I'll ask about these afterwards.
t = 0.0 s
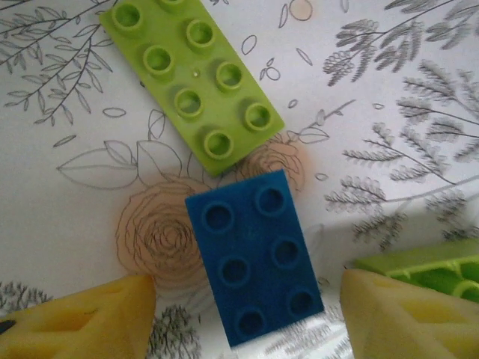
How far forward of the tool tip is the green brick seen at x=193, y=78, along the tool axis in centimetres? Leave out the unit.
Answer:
3.1
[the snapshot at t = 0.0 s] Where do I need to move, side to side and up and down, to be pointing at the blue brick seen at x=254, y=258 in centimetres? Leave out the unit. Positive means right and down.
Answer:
0.2, -1.3
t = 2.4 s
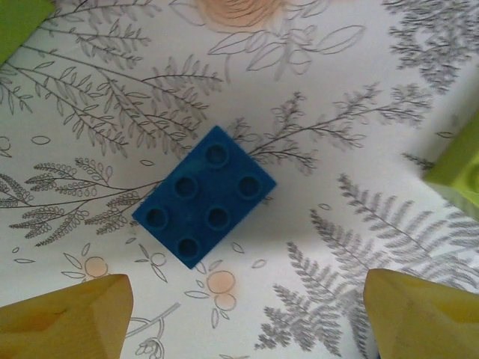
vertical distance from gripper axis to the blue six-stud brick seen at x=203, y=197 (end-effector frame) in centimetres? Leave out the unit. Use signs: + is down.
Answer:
-2.1
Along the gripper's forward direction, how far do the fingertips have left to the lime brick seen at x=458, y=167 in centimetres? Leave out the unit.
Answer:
3.3
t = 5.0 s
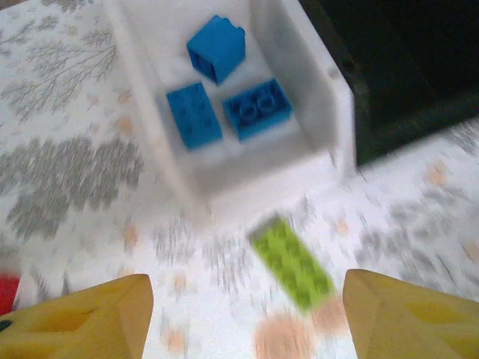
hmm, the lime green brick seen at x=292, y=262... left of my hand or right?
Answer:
right
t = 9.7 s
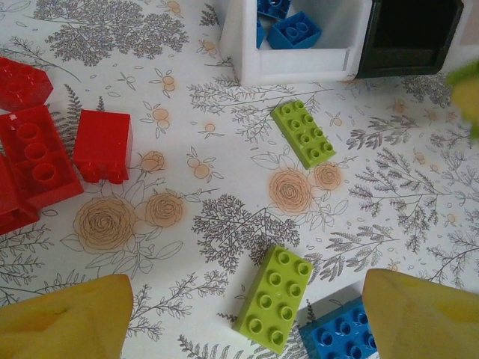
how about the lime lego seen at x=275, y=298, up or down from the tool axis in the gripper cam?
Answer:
down
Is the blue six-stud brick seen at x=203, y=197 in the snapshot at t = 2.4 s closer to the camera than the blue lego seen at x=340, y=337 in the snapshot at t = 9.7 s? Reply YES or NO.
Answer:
YES
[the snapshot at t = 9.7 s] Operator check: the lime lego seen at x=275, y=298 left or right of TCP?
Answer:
right
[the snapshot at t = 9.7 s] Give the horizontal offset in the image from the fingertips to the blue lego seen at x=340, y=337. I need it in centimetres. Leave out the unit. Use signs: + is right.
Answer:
6.6
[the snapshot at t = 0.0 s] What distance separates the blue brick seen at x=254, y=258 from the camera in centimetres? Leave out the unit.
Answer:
8.6
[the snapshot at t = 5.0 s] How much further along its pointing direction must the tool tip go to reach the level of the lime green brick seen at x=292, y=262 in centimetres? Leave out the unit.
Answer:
9.7
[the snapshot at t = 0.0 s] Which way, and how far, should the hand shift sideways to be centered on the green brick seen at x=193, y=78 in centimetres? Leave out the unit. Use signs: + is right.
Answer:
-1.8
